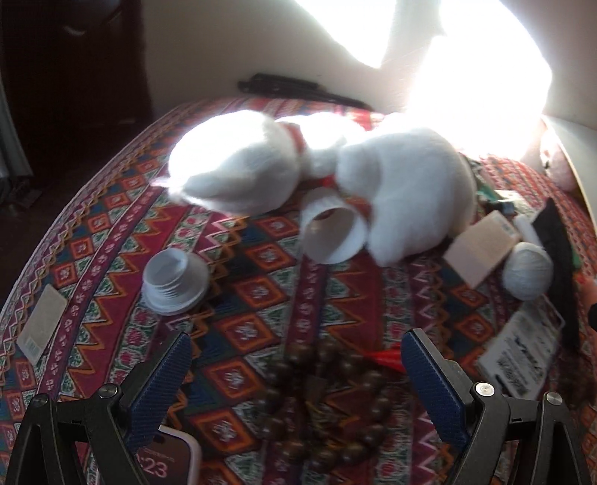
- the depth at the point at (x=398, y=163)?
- Somewhere near 19.4 cm.
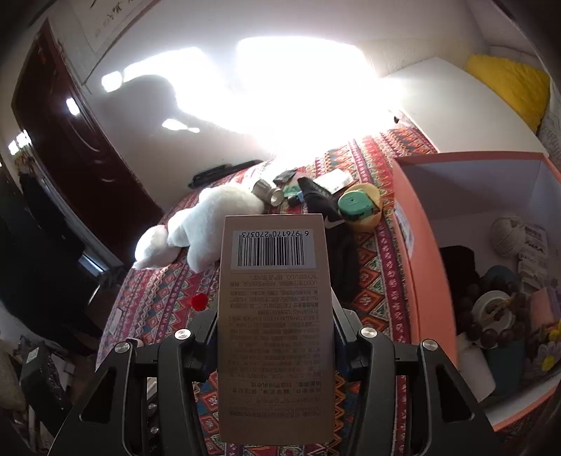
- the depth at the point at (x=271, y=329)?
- Somewhere near 8.8 cm.
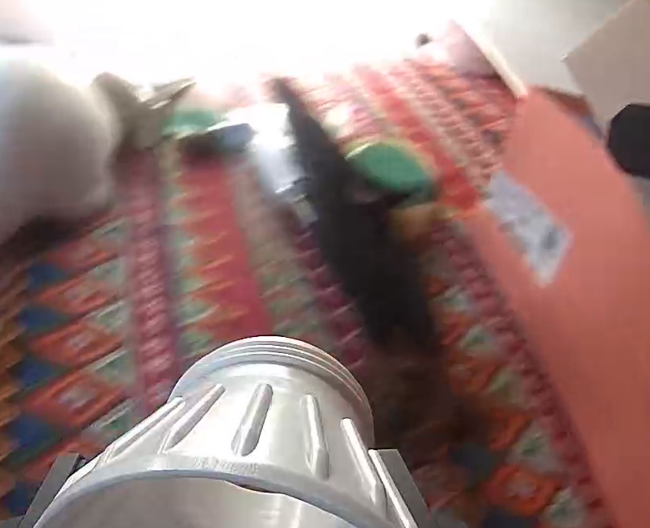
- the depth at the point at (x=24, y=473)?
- Somewhere near 18.0 cm.
